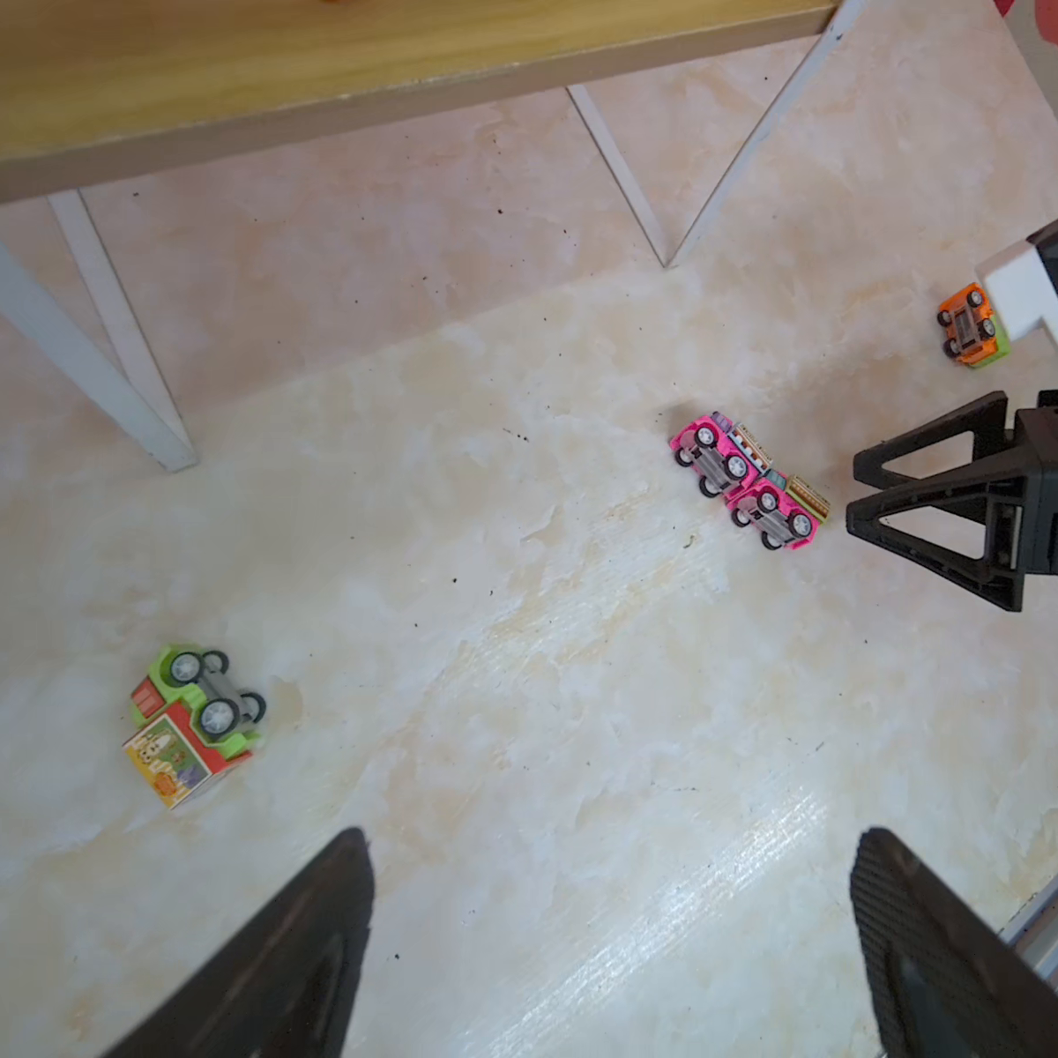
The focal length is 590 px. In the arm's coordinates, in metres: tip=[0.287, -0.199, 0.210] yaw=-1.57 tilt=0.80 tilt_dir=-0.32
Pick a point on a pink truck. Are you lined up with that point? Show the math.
Pink truck: at (714, 446)
Spot straight below the gripper: (488, 755)
Gap right in the picture ≈ 0.109 m
Gap up in the picture ≈ 0.147 m
Picture right, in the arm's axes = (cos(yaw), sin(yaw)) = (cos(-1.57), sin(-1.57)) = (0.001, -1.000)
Picture up, in the arm's axes = (-sin(yaw), cos(yaw)) = (1.000, 0.001)
Move = gap right × picture right + gap up × picture up = 0.109 × (0.001, -1.000) + 0.147 × (1.000, 0.001) = (0.147, -0.109) m
Target = tip + move = (0.287, -0.199) + (0.147, -0.109) = (0.434, -0.308) m
Length of the move = √(0.147² + (-0.109)²) = 0.183 m
Lined up (within 0.02 m)? 0.183 ≥ 0.02, so no
